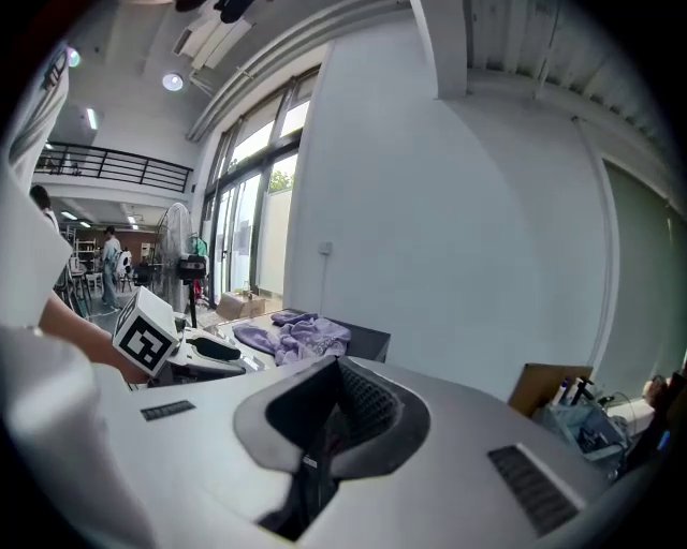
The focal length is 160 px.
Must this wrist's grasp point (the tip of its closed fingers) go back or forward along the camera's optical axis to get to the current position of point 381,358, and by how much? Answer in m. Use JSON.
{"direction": "forward", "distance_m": 0.430}

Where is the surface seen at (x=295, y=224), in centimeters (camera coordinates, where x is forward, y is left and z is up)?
(119.8, 36.6, 40.1)

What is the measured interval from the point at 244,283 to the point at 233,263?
46.7 centimetres

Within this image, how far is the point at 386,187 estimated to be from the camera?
87.6 centimetres

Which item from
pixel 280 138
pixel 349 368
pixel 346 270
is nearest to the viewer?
pixel 349 368

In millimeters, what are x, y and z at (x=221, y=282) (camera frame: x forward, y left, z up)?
(2437, 2109, -108)

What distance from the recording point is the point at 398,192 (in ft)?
2.78

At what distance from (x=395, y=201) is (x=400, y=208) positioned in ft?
0.19

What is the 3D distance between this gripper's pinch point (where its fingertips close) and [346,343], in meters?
0.43

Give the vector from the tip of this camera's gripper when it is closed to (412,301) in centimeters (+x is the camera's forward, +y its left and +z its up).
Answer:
(73.7, -39.0, -8.8)

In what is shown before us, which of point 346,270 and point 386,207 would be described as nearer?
point 386,207

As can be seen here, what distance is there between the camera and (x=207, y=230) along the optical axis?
2752 millimetres

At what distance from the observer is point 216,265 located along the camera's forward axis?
2.54 meters

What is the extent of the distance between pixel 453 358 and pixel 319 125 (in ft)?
6.43

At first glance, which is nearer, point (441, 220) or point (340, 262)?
point (441, 220)

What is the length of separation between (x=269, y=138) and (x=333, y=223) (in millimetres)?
1979

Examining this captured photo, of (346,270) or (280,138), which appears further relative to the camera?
(280,138)

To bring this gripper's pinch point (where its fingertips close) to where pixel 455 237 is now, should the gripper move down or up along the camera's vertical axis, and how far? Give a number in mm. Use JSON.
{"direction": "up", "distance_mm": 253}

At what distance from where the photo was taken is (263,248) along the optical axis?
6.298 feet

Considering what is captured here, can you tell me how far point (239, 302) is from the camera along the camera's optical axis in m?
1.44

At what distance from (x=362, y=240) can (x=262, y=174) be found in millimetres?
1878

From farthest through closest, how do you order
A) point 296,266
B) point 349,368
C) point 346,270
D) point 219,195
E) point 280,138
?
point 219,195
point 280,138
point 296,266
point 346,270
point 349,368

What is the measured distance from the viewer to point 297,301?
4.021ft

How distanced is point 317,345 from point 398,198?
2.814 feet

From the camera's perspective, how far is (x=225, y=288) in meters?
2.35

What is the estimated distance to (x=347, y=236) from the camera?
3.323 ft

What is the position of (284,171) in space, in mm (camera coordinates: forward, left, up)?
(1731, 714, 1301)
